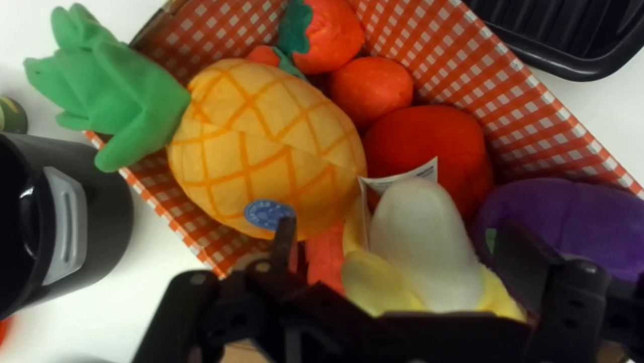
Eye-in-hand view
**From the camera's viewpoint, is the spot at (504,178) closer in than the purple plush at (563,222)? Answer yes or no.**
No.

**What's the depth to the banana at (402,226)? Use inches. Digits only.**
6.0

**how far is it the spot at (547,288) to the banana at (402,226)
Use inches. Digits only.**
2.1

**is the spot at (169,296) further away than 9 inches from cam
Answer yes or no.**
No.

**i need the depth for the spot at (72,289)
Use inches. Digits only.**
9.5

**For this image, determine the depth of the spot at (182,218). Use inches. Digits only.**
7.8

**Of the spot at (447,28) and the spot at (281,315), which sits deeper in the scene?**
spot at (447,28)

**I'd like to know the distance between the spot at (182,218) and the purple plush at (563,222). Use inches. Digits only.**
7.2

